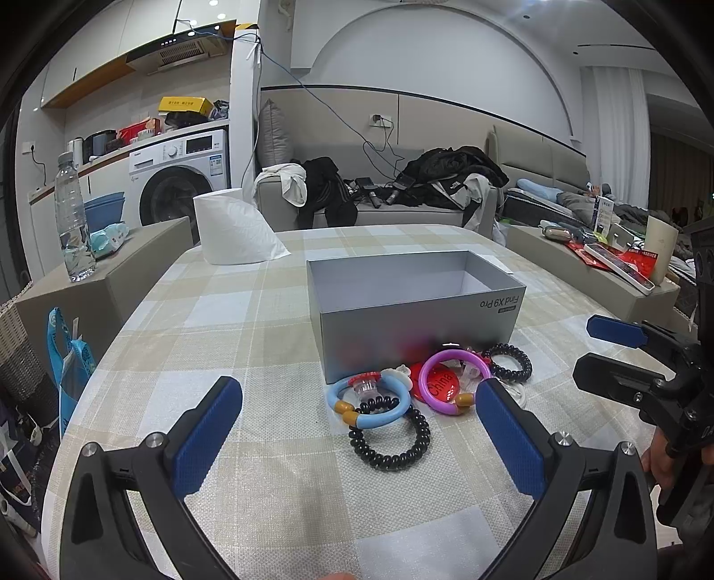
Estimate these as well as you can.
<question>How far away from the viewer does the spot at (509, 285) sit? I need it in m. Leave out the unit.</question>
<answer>0.231</answer>
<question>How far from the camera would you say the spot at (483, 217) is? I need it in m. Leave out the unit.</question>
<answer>1.409</answer>
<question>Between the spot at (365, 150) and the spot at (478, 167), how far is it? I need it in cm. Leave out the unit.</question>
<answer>76.6</answer>
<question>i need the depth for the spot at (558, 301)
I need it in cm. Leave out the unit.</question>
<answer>32.4</answer>
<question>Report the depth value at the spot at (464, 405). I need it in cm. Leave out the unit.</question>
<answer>16.8</answer>
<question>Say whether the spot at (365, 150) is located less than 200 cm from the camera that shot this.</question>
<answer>Yep.</answer>
